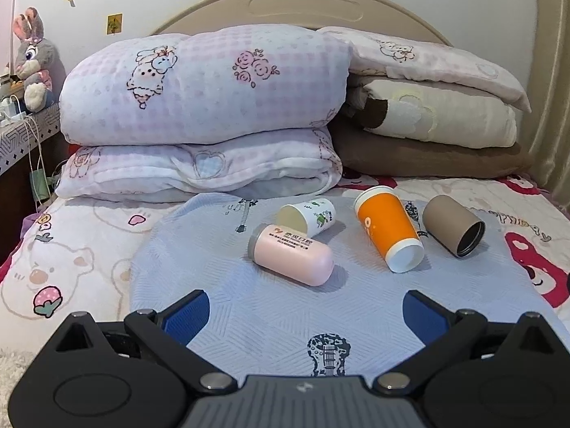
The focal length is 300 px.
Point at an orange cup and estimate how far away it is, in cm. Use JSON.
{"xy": [383, 218], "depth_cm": 45.9}
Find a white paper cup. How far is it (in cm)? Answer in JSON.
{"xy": [309, 218], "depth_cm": 45.8}
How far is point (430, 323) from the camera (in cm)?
11.0
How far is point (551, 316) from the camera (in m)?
0.352
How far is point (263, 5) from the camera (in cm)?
84.0
